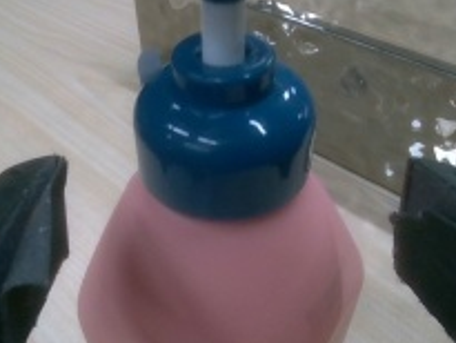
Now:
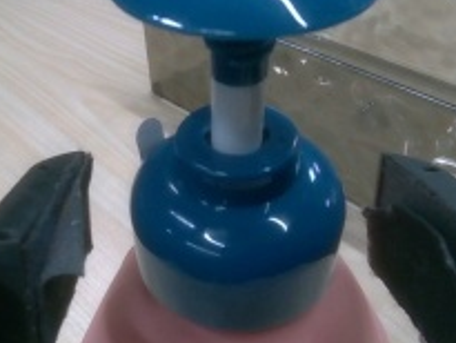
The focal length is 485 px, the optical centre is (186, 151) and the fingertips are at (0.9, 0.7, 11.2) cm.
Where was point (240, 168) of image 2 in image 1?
[227, 75]
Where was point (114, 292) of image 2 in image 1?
[116, 218]
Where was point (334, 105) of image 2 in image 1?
[319, 73]
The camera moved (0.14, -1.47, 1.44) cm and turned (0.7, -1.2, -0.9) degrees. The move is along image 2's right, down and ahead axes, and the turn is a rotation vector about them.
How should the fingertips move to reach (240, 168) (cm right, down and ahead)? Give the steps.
Match in image 1: (227, 75)
Lens distortion: small
With the camera's turn undone = (227, 75) rotated by (-0.7, 1.2, 0.9) degrees = (238, 82)
Shift in y = 82 - 168 = -86 px
Pixels from centre = 82 - 151 = -69 px
Depth = (focal length * move down - pixels from centre * move ahead) / shift = (485 * (-1.47) - (-69) * 1.44) / (-86) = (-712.95 - (-99.36)) / (-86) = -613.59 / (-86) = 7.1 cm
Right of the camera = (x - centre x) * depth / focal length = (240 - 186) * 7.1 / 485 = 0.8 cm
Down from the camera = (y - centre y) * depth / focal length = (168 - 151) * 7.1 / 485 = 0.2 cm
From the fingertips = (right, down, depth) - fingertips = (0.8, 0.2, 7.1) - (0.9, 0.7, 11.2) = (-0.1, -0.5, -4.1) cm
Between the fingers? maybe
